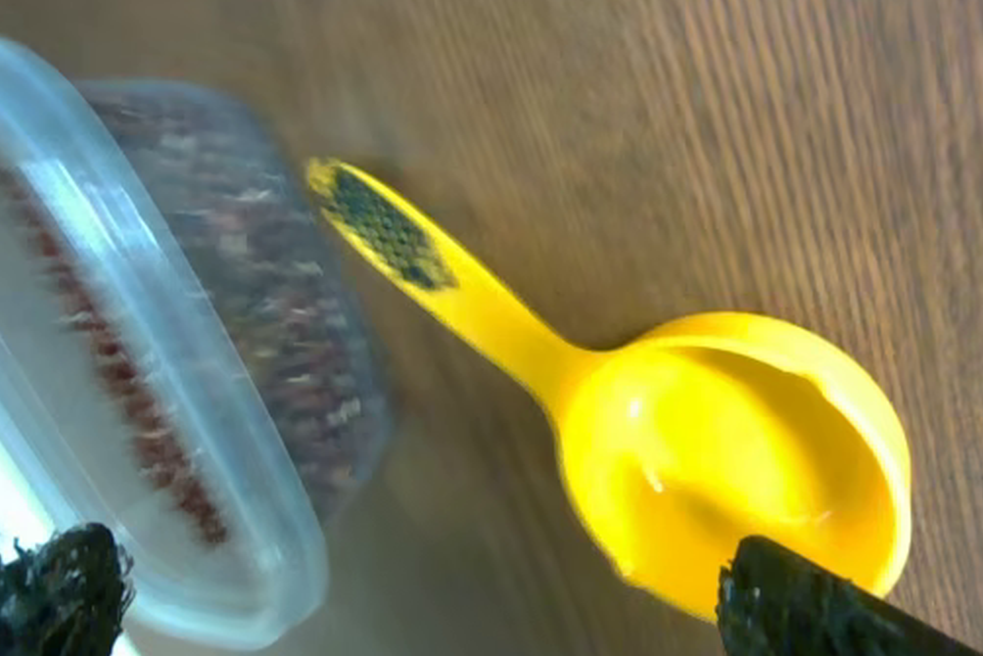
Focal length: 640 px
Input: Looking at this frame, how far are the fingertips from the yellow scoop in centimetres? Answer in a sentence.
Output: The separation between the fingertips and the yellow scoop measures 8.5 cm.
